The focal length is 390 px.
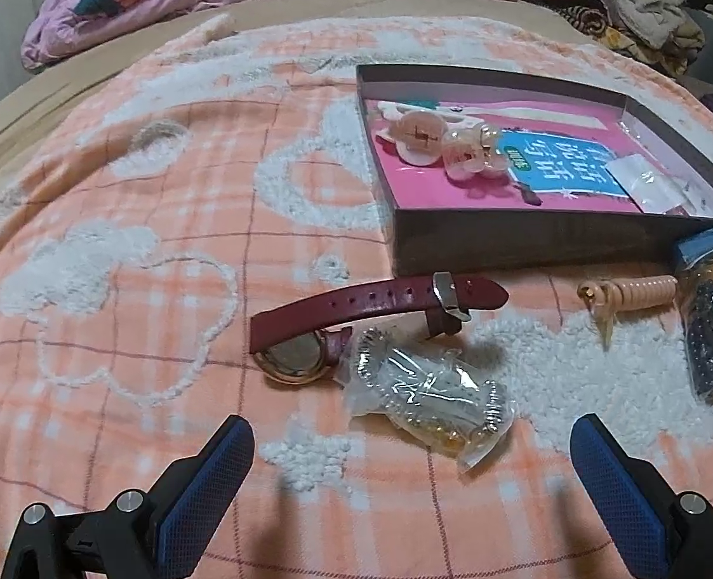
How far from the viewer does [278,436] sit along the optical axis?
0.470 ft

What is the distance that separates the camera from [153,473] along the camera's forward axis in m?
0.132

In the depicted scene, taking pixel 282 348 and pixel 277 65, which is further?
pixel 277 65

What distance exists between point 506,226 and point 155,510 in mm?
167

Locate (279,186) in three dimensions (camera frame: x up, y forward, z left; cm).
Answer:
(6.6, 24.3, 5.1)

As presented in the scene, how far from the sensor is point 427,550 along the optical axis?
0.374ft

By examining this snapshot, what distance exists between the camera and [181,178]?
259 mm

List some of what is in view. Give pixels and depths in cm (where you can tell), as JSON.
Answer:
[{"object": "bagged silver bracelet", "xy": [436, 399]}, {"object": "peach coil hair tie", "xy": [633, 294]}, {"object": "small blue-topped bag", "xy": [703, 252], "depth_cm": 16.4}, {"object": "shallow dark box", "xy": [538, 240], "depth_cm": 17.3}, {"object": "maroon-strap watch", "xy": [373, 300], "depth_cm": 13.9}, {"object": "orange plaid blanket", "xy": [157, 291], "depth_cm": 18.3}]

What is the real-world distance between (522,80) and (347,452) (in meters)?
0.363

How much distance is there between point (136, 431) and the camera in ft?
0.474

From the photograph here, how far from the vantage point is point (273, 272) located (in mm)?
191

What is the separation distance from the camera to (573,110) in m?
0.333

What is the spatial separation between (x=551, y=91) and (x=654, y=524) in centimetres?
39.7

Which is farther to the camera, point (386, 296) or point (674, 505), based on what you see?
point (386, 296)

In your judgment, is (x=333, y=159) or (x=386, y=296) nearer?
(x=386, y=296)

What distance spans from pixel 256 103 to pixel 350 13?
63.1 centimetres

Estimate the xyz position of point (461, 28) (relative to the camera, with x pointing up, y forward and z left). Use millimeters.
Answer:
(495, 598, -177)

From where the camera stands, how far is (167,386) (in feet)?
0.510
